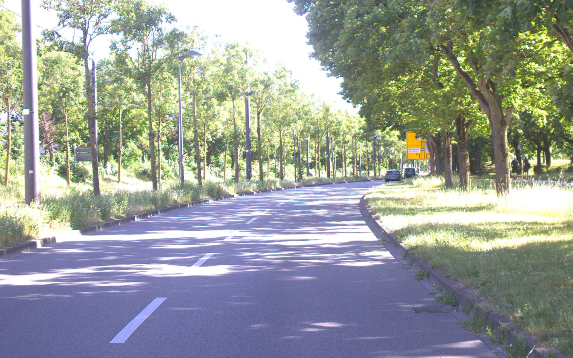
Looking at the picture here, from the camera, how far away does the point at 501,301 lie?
1020 centimetres

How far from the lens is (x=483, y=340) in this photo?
8.89 meters

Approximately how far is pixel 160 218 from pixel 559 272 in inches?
746

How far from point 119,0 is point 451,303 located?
18.5m

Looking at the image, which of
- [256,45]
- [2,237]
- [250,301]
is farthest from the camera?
[256,45]

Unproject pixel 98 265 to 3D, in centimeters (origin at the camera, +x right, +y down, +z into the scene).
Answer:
(-284, 137, 1564)

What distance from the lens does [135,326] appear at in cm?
968

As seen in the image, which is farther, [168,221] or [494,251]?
[168,221]

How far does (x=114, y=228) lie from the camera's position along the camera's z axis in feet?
81.7

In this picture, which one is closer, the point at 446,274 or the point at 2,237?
the point at 446,274

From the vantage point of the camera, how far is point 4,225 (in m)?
17.3

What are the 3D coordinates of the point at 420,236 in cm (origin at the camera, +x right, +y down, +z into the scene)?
(247, 111, 1865)

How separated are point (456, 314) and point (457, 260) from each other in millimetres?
3393

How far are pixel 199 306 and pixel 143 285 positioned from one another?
2.13 metres

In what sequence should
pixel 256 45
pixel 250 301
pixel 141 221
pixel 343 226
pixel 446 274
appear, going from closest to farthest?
1. pixel 250 301
2. pixel 446 274
3. pixel 343 226
4. pixel 141 221
5. pixel 256 45

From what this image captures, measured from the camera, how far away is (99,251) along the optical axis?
18077 millimetres

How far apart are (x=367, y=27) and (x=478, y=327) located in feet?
63.1

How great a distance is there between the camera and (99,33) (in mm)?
29284

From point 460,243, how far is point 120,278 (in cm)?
585

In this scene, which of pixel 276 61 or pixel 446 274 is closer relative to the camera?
pixel 446 274

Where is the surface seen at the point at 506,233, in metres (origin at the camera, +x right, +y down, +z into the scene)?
(3.95, 1.04, 18.25)

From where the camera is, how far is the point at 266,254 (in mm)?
17584

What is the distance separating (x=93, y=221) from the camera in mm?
23063
